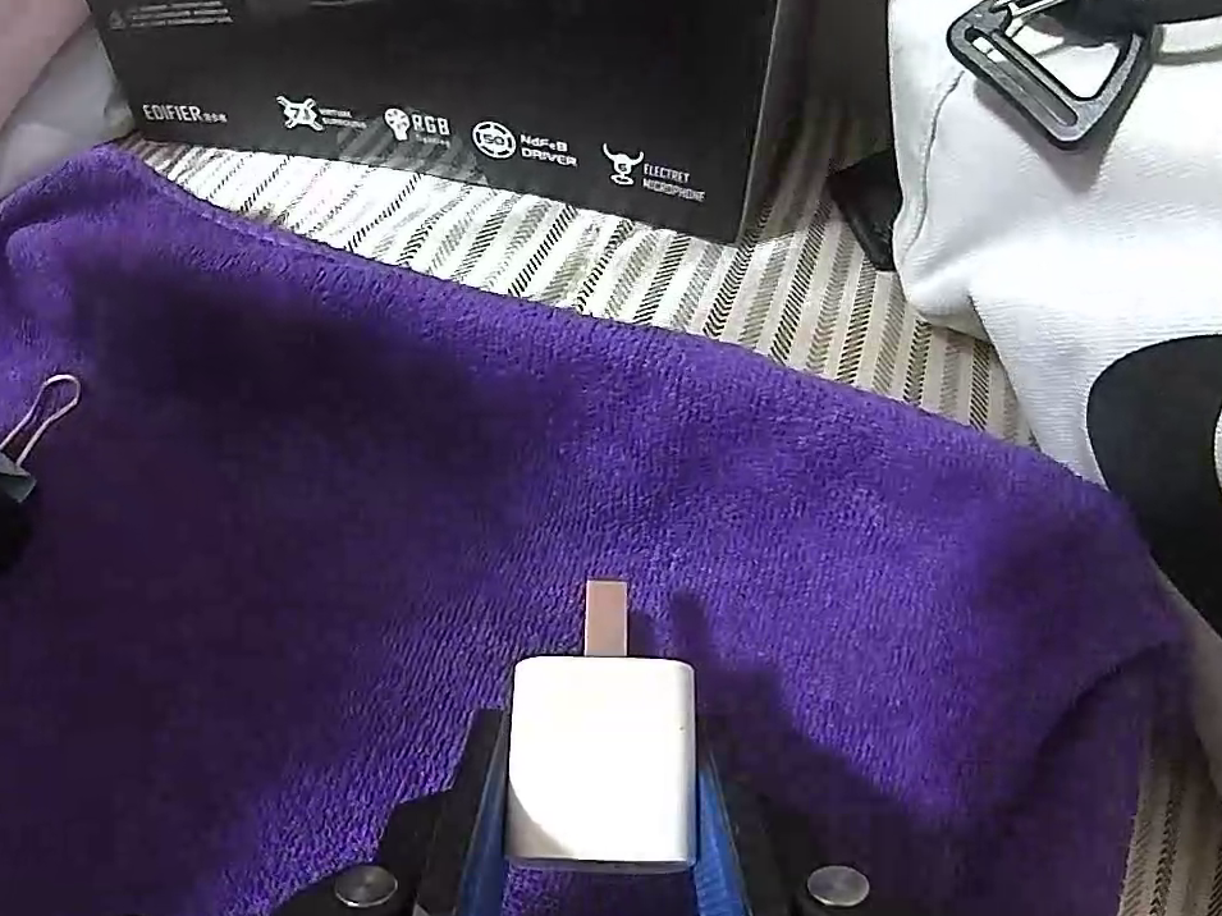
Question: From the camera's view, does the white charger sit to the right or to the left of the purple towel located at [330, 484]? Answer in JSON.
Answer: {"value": "right"}

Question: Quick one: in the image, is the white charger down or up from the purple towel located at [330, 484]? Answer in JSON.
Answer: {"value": "down"}

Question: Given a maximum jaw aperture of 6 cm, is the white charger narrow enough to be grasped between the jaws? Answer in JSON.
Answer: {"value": true}

